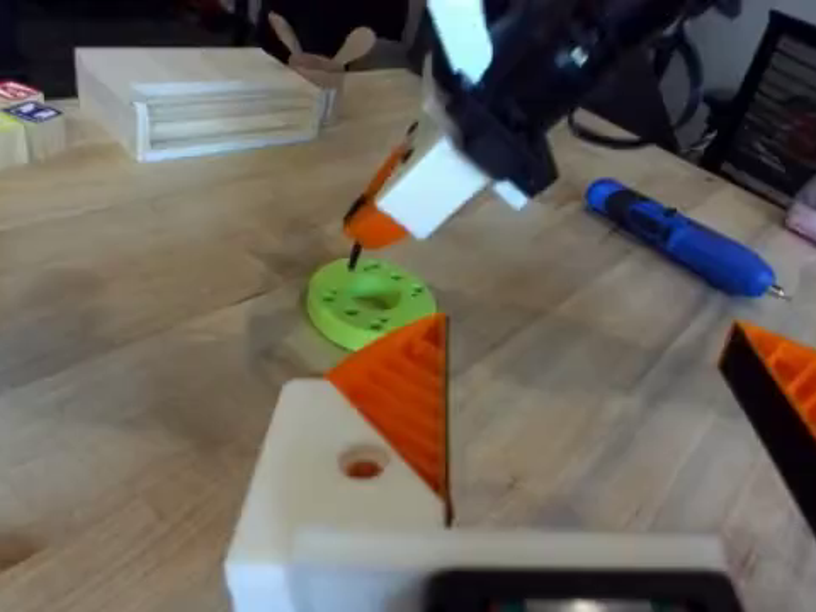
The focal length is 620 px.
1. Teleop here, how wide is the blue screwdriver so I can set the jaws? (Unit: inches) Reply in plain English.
The blue screwdriver: about 2 in.
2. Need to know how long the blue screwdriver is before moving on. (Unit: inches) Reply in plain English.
I make the blue screwdriver about 9 in.
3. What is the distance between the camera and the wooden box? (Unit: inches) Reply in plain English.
It's 22 in away.
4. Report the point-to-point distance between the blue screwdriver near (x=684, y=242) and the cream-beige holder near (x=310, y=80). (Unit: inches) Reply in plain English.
Close to 17 in.
